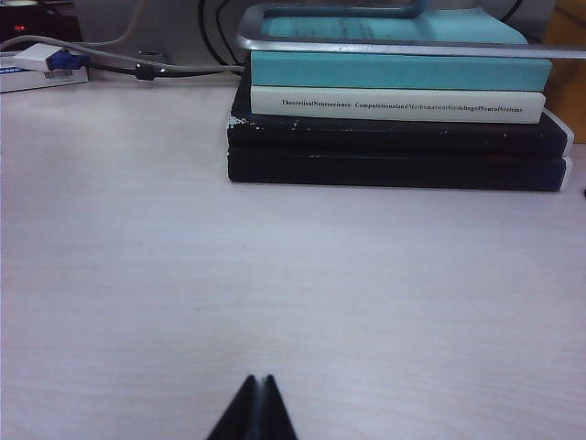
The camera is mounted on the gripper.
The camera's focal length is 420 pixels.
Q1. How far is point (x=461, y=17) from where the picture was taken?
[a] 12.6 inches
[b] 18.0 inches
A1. b

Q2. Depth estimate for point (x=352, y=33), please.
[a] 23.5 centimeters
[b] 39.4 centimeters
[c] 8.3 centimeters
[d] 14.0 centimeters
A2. b

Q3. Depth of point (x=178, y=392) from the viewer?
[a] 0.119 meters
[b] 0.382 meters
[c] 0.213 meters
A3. c

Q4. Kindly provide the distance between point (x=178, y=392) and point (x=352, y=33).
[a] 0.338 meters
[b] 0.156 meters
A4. a

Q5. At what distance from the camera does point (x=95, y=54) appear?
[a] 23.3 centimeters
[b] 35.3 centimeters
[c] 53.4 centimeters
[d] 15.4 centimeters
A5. c

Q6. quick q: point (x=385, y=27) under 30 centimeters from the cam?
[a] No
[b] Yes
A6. a

